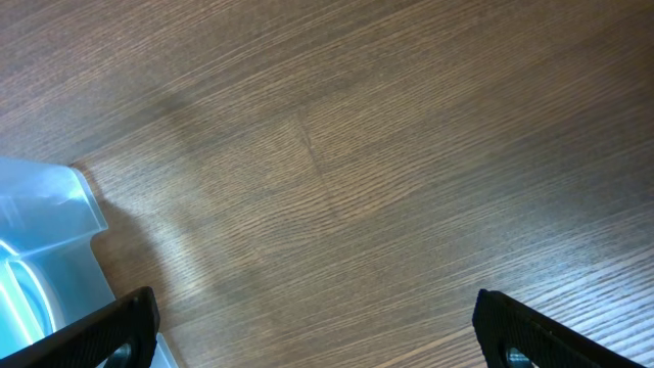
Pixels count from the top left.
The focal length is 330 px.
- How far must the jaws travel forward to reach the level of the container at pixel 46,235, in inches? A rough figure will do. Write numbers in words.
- Five inches
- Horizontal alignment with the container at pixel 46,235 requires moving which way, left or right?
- Left
